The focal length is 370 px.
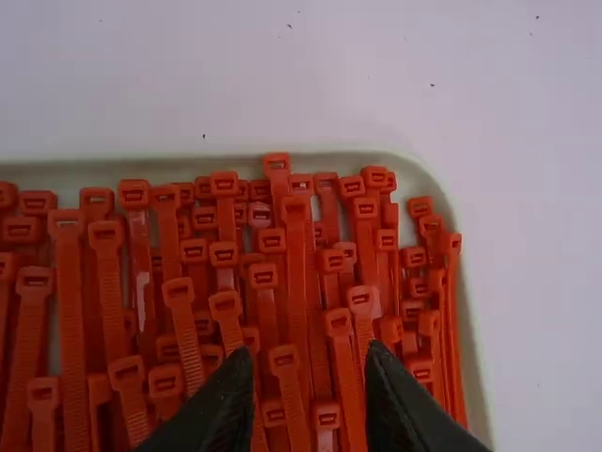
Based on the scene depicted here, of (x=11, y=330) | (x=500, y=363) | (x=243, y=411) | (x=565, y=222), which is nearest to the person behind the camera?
(x=243, y=411)

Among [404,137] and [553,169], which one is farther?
[553,169]

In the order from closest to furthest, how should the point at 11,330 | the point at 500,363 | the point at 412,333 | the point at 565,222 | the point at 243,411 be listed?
1. the point at 243,411
2. the point at 11,330
3. the point at 412,333
4. the point at 500,363
5. the point at 565,222

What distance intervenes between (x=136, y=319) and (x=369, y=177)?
93 millimetres

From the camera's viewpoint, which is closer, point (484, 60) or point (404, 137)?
point (404, 137)

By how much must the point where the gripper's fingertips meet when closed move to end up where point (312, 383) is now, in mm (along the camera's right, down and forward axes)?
(1, 17, 27)

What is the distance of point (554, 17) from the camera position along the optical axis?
0.667 feet

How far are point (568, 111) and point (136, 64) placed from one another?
211 mm

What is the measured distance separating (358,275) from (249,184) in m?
0.05

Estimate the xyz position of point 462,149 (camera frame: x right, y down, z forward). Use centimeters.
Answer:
(7.1, -3.7, 17.1)

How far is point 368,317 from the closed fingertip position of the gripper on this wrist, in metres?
0.04

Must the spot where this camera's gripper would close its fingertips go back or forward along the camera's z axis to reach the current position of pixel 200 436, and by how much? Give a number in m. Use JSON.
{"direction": "back", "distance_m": 0.040}

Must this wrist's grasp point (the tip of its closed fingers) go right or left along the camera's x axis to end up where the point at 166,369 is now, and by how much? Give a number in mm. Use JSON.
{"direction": "left", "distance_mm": 42}

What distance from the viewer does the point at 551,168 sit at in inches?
7.23

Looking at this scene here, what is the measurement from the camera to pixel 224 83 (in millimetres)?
144

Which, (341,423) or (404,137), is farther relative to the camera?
(404,137)

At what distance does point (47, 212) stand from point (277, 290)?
0.07m

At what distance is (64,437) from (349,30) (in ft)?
0.60

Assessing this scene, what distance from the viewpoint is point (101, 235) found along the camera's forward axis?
113 millimetres

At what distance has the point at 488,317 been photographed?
6.26 inches

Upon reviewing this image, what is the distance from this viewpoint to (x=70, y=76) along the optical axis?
129mm

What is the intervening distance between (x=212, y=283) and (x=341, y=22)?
12.8 cm

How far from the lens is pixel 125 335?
11.1cm

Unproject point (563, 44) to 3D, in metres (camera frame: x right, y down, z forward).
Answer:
(0.141, -0.102, 0.202)

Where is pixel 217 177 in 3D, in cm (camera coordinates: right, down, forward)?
(-3.0, -1.7, 12.1)

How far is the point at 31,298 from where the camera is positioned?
0.11m

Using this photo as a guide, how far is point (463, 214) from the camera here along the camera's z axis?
16.4cm
